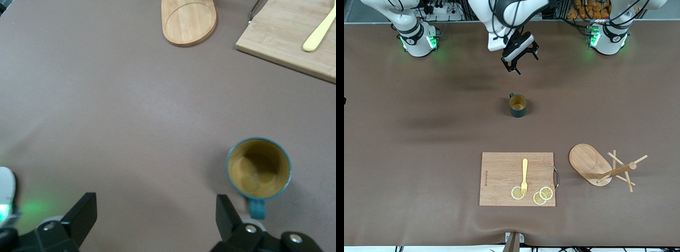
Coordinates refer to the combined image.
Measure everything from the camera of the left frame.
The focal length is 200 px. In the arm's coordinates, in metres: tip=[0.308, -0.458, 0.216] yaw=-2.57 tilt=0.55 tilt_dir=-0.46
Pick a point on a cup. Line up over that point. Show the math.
Cup: at (258, 169)
Spot straight below the gripper: (203, 205)
Offset right in the image ≈ 0.103 m
Offset up in the image ≈ 0.058 m
Image right, in the arm's axes = (cos(yaw), sin(yaw)) = (cos(-2.57), sin(-2.57)) = (-0.841, -0.541)
Image up, in the arm's axes = (-sin(yaw), cos(yaw)) = (0.541, -0.841)
Move = offset right × image right + offset up × image up = 0.103 × (-0.841, -0.541) + 0.058 × (0.541, -0.841) = (-0.055, -0.105) m
Target = tip + move = (0.308, -0.458) + (-0.055, -0.105) = (0.253, -0.563) m
Length of the move = √((-0.055)² + (-0.105)²) = 0.119 m
Already lined up (within 0.02 m)? 0.119 ≥ 0.02, so no
